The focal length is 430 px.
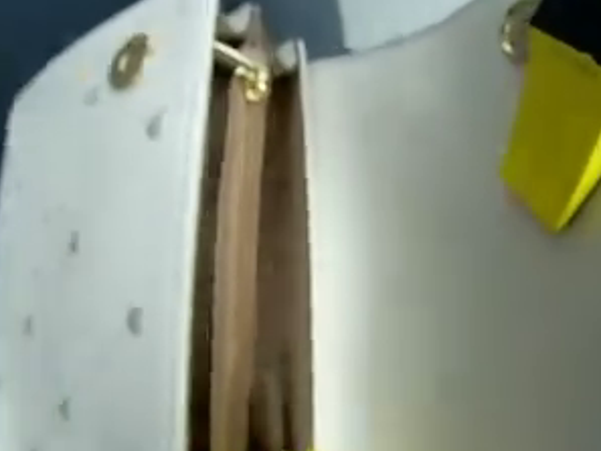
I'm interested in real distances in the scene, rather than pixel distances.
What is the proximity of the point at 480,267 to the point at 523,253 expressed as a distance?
0.013 metres

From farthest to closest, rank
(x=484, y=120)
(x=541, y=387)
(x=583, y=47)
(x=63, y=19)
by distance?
(x=63, y=19) > (x=484, y=120) > (x=541, y=387) > (x=583, y=47)

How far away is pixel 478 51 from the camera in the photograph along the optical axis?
0.364 feet

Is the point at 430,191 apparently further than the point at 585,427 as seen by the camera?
Yes

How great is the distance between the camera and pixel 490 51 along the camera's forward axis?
10.8 cm

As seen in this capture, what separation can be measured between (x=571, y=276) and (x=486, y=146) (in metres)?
0.041

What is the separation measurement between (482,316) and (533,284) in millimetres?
17

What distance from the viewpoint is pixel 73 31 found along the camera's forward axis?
0.217 metres

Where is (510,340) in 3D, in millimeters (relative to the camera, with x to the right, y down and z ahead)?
(53, 27, 96)

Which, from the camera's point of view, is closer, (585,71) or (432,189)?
(585,71)

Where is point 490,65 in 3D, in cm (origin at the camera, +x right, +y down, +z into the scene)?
(5.3, -4.7, 10.8)

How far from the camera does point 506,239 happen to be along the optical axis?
0.329 ft

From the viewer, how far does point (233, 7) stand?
312mm

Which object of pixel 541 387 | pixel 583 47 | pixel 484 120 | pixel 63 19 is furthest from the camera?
pixel 63 19

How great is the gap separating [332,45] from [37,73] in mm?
270

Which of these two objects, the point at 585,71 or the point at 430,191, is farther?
the point at 430,191

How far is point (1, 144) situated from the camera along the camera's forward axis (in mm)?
178

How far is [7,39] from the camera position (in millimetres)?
187

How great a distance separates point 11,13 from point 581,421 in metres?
0.313

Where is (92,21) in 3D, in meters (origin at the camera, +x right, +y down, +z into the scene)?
(-0.127, -0.133, 0.227)

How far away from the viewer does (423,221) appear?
0.394ft

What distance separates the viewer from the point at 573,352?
82 millimetres

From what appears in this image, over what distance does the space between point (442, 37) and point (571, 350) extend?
9.8cm
